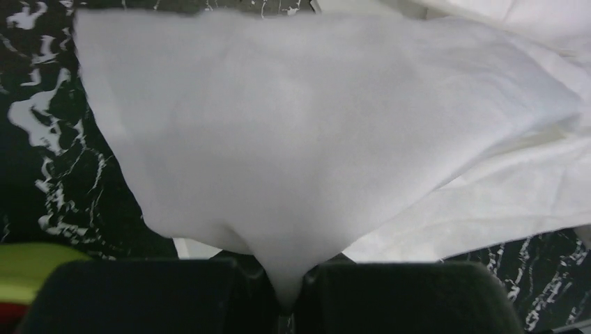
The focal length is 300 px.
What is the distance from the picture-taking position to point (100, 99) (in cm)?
19.9

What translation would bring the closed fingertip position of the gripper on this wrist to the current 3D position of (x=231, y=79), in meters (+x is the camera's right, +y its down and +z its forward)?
(-0.036, -0.076, 0.046)

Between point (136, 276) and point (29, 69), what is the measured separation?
0.225 meters

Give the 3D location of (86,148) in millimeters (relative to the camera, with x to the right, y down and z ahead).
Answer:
(-144, -15, 210)

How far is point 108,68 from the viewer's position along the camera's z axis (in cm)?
19.4

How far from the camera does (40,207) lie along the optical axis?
21.5 cm

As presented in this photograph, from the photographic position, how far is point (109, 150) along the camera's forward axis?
0.215 m

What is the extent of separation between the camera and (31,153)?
202mm

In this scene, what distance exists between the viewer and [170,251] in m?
0.255

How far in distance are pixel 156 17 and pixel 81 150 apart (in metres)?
0.106

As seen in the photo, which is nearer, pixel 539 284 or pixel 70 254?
pixel 70 254

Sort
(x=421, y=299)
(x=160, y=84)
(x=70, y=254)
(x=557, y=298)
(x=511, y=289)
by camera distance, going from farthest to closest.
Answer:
(x=557, y=298)
(x=511, y=289)
(x=70, y=254)
(x=160, y=84)
(x=421, y=299)

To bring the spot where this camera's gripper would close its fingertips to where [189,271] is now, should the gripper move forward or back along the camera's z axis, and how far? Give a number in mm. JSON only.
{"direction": "back", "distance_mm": 117}

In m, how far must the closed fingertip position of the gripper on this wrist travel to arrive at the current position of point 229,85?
0.092

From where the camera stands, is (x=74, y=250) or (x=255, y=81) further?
(x=74, y=250)

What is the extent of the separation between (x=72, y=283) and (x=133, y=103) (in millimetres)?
190

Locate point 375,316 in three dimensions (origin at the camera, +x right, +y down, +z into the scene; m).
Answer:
(0.009, 0.015, 0.030)

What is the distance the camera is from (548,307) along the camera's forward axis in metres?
0.455

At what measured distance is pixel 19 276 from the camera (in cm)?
16.1

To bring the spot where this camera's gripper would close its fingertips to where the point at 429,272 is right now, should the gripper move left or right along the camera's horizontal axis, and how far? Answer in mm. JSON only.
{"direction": "right", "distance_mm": 18}

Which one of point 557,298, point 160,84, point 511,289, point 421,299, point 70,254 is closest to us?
point 421,299

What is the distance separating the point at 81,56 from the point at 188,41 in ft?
0.225

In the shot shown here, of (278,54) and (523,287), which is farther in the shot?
(523,287)

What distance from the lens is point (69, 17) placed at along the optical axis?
0.600 feet

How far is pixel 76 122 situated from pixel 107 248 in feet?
0.333

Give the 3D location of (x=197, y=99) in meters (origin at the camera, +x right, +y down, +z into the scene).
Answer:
(-0.059, -0.045, 0.190)

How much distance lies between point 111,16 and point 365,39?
17.6 centimetres
